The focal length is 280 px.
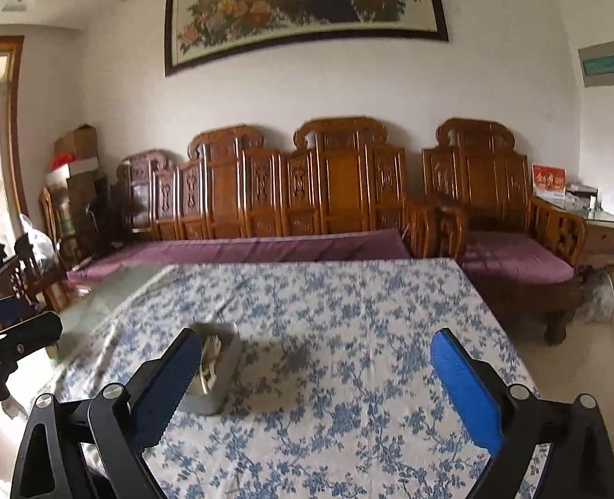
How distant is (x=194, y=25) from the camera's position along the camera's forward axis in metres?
1.330

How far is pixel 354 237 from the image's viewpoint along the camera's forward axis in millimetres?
1447

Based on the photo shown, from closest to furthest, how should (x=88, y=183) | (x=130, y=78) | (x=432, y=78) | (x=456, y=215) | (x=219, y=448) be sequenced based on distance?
1. (x=219, y=448)
2. (x=456, y=215)
3. (x=432, y=78)
4. (x=130, y=78)
5. (x=88, y=183)

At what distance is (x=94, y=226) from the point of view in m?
1.610

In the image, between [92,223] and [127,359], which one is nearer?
[127,359]

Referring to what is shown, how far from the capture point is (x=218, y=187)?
1641mm

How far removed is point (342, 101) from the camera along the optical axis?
1.437 metres

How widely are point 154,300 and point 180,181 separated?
3.726ft

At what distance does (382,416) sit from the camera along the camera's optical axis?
1.249 ft

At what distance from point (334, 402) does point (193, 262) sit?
1.132 m

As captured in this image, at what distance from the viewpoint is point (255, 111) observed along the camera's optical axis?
1.532m

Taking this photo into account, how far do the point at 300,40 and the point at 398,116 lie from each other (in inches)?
28.59

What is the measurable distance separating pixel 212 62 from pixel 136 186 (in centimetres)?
101.8

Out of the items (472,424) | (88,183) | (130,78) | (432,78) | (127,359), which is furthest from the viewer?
(88,183)

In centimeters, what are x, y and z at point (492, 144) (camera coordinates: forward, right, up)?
(129.7, 106.5, 61.7)

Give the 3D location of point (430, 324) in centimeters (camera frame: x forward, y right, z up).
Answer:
(58.2, 27.9, -16.9)

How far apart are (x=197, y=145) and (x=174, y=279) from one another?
1057 mm

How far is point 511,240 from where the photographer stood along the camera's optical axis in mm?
1175

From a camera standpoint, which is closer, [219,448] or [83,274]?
[219,448]

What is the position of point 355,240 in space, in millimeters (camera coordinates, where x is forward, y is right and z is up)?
(1413, 244, 45)

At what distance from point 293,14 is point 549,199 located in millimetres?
1888

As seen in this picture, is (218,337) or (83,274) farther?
(83,274)

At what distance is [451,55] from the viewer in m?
1.202
